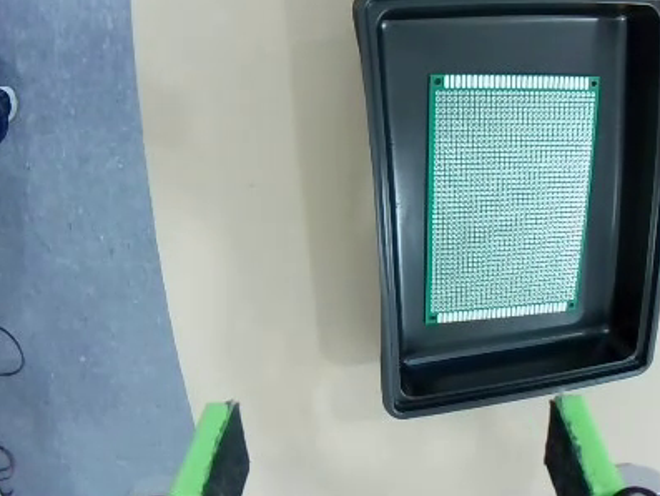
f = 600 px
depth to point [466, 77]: 242 mm.
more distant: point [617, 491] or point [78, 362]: Point [78, 362].
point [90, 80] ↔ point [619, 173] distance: 1025 mm.
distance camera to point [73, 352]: 1276 mm.
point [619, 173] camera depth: 262 mm.
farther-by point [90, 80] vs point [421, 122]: 799 mm.
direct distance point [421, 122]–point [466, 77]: 27 mm.
